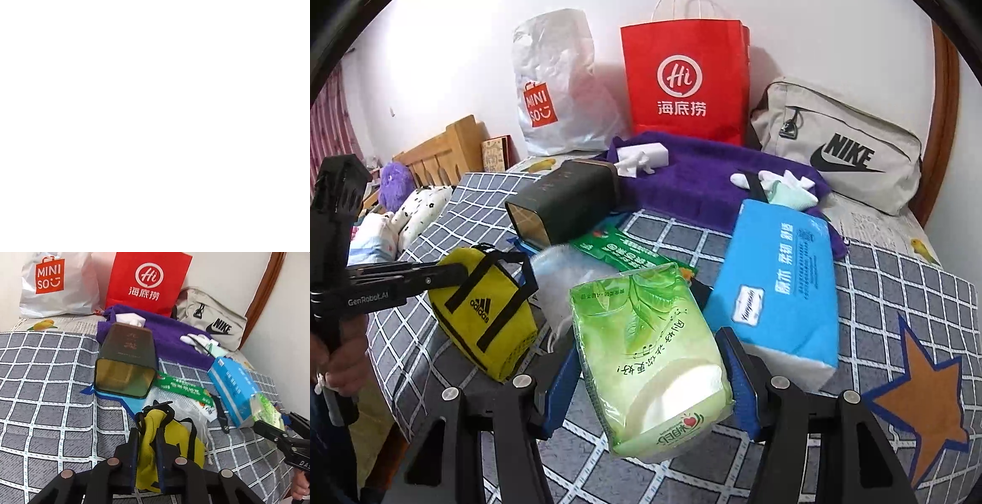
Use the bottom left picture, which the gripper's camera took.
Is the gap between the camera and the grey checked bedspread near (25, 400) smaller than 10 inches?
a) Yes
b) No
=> a
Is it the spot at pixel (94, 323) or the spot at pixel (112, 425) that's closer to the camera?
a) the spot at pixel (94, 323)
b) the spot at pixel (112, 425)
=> b
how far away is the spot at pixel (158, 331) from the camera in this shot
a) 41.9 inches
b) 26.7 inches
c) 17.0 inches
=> c
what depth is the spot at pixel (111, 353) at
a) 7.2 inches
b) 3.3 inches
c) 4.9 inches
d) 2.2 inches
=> a
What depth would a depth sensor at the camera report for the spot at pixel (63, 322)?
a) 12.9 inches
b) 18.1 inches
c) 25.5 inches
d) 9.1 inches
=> a
